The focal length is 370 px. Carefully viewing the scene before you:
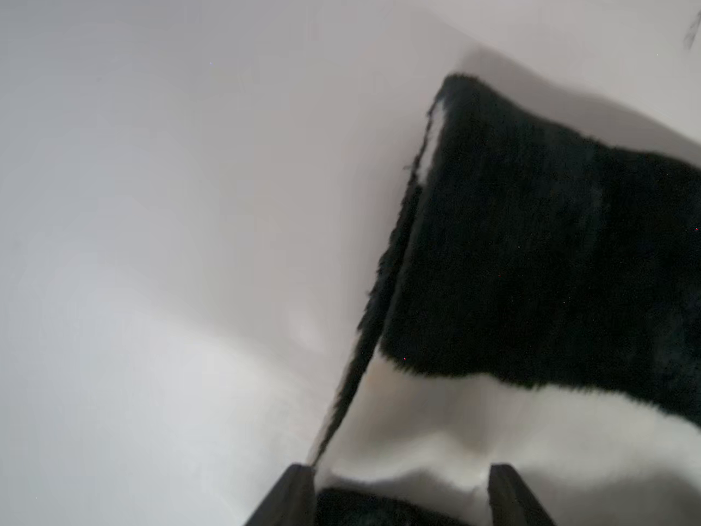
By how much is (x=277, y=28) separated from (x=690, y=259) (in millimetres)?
147

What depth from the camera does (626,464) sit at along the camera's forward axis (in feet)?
0.379

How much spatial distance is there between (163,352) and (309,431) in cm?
5.7

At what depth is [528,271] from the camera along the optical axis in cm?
10.0

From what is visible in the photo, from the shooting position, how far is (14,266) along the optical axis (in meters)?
0.144

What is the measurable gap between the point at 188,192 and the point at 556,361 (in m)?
0.133

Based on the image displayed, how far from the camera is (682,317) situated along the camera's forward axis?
10.0cm

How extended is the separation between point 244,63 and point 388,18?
4.9cm

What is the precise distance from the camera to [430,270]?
0.328 ft

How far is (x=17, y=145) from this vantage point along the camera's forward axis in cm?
14.0

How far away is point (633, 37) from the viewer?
107mm

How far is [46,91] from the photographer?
13.7cm

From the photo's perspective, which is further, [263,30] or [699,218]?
[263,30]

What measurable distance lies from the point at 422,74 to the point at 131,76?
9.5 cm

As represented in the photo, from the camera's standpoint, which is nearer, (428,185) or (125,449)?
(428,185)

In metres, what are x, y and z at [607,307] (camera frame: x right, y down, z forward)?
(0.081, 0.013, 0.103)

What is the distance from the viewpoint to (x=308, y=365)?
13.1cm

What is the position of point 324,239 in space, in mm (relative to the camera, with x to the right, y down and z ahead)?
(-8, -7, 127)

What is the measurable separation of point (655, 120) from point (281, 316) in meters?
0.139

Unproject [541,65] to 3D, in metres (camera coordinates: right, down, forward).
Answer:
(0.062, -0.060, 0.112)

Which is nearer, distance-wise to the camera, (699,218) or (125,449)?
(699,218)
